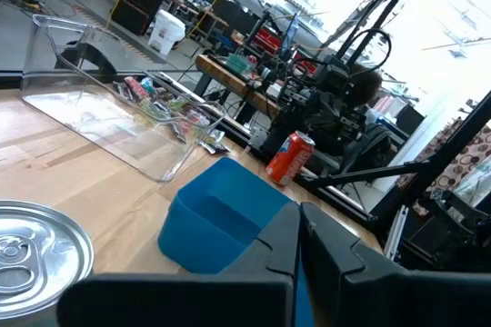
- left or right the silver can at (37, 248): left
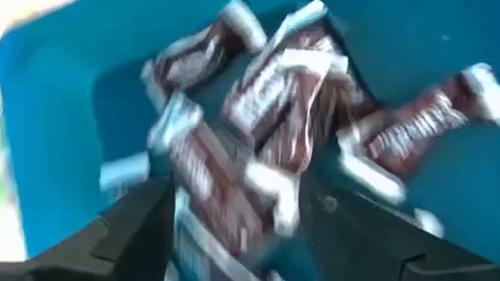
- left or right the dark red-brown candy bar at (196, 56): left
